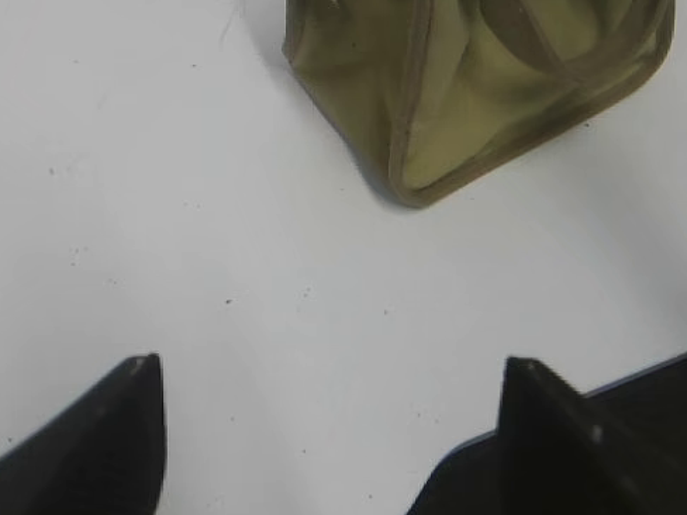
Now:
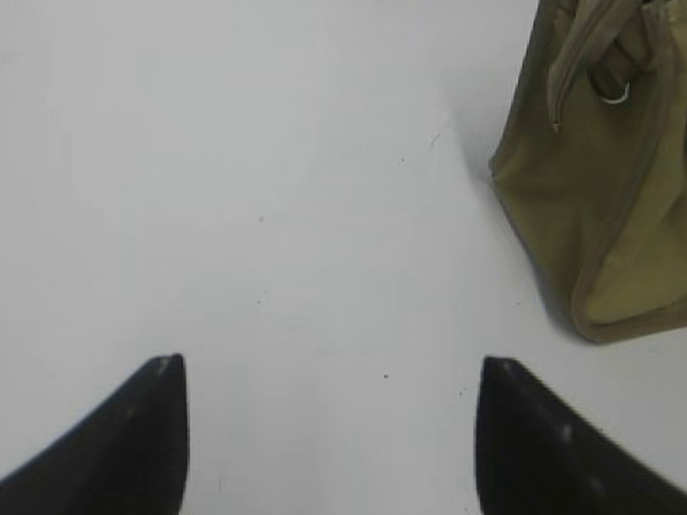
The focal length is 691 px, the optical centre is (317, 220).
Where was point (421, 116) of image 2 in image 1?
[201, 13]
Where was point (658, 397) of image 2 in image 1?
[484, 243]
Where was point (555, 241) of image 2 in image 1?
[362, 118]
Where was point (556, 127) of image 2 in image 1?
[336, 1]
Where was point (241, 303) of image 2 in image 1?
[56, 269]
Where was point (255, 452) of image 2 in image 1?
hidden
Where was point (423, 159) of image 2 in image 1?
[214, 61]
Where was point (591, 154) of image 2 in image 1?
[376, 22]
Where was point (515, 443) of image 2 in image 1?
on the gripper
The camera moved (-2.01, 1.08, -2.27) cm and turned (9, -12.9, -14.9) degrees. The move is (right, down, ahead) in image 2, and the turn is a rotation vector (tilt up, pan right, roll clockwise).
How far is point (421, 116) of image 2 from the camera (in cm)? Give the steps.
In image 1: (201, 13)
Lens distortion: small
With the camera's turn undone = (201, 13) rotated by (-9, 12.9, 14.9) degrees = (399, 125)
Parallax in x = 399 - 421 = -22 px
Pixels from centre = 399 - 317 = 82 px
Depth = (focal length × move right - pixels from centre × move ahead) / parallax = (691 × (-2.01) - 82 × (-2.27)) / (-22) = (-1388.91 - (-186.14)) / (-22) = -1202.77 / (-22) = 54.7 cm
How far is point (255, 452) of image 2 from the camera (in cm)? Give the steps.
In image 1: hidden, so can't triangulate
Estimated depth ≈ 36.1 cm
